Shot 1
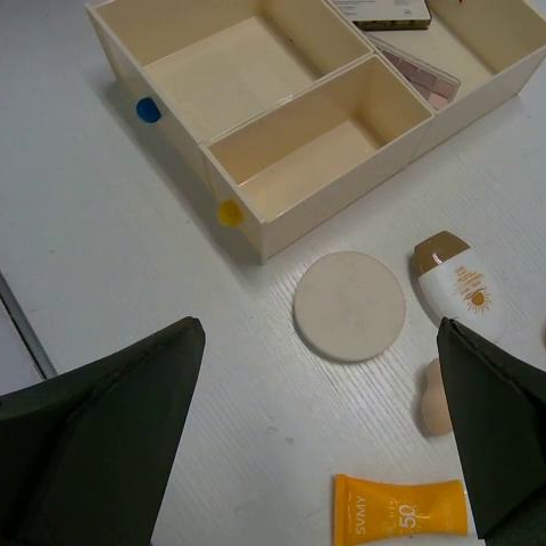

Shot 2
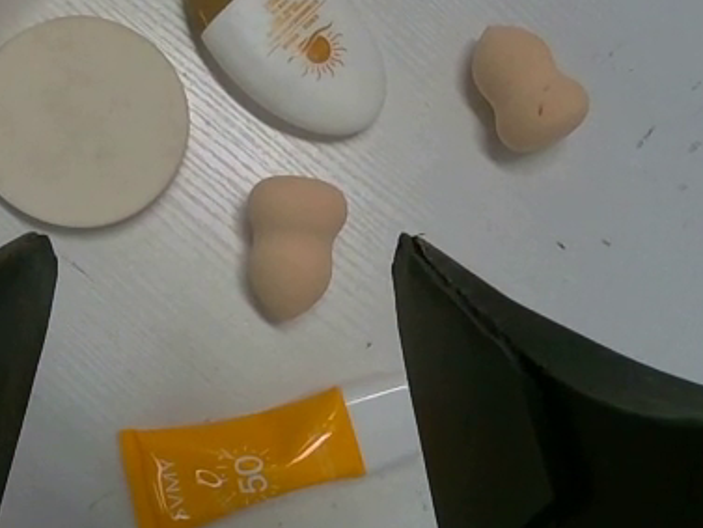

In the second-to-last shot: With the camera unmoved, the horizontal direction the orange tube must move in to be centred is left.
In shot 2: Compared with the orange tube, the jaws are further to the right in the image.
